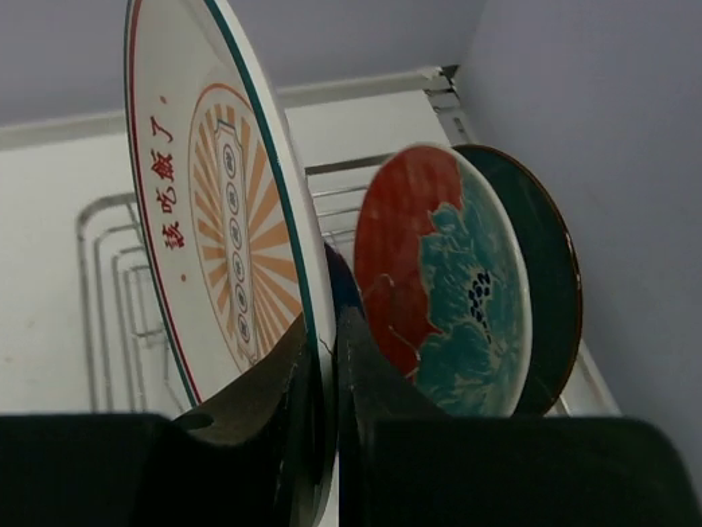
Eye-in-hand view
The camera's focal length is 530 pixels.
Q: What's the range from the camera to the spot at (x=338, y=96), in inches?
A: 25.0
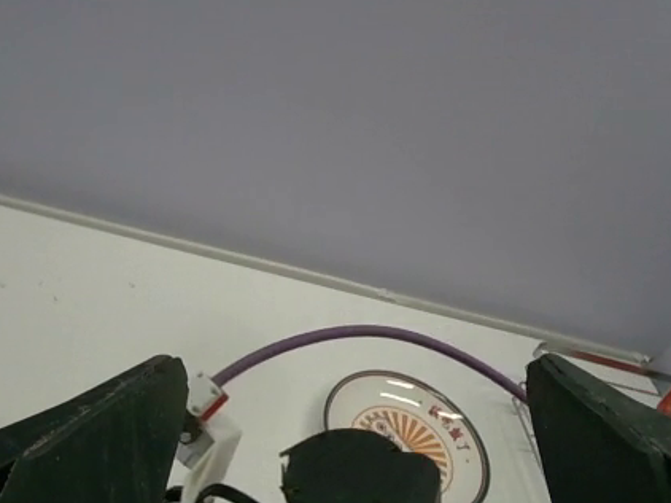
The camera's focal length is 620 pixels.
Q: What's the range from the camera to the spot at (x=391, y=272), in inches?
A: 36.2
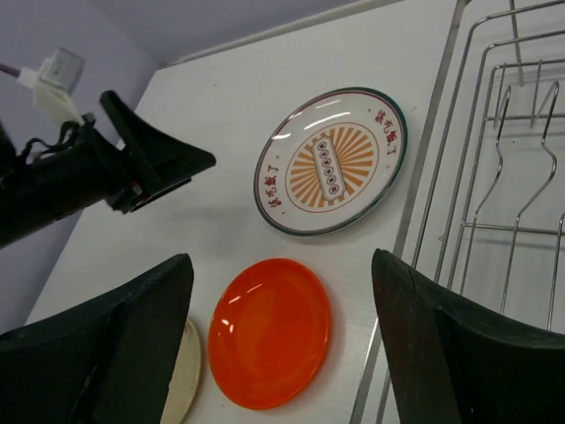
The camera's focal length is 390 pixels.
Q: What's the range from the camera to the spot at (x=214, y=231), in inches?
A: 21.0
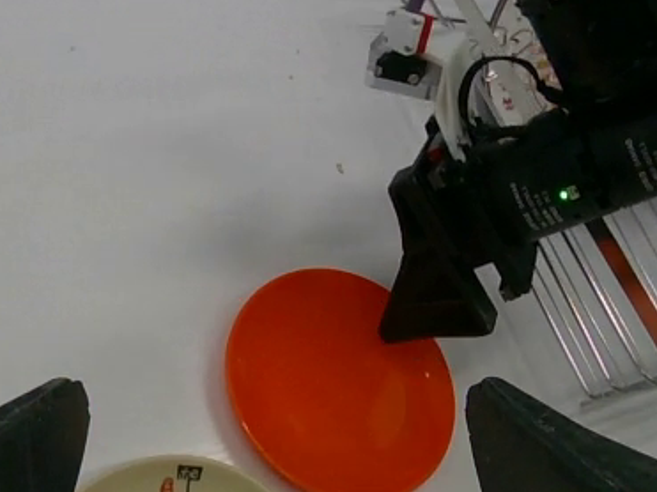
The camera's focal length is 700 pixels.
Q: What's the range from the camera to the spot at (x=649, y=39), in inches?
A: 11.8
